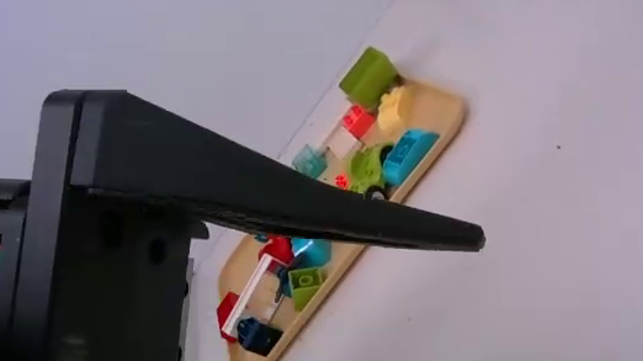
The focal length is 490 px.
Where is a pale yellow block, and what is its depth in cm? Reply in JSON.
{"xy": [396, 106], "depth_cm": 53.0}
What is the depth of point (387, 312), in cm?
41.0
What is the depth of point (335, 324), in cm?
45.7
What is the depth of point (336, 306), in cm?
47.0
